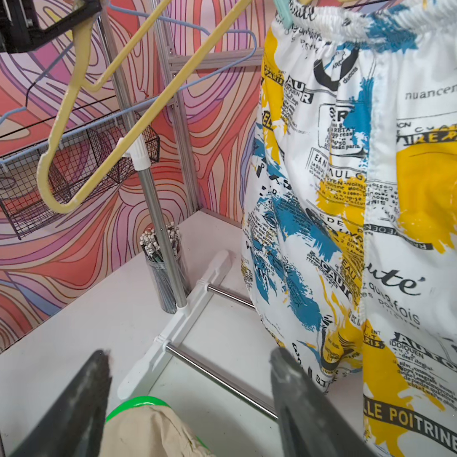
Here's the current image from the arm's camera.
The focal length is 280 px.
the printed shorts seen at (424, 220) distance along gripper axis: 0.113 m.
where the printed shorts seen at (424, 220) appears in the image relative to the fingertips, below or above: Above.
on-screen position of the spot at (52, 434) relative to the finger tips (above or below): Below.
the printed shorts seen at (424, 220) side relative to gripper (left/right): Right.
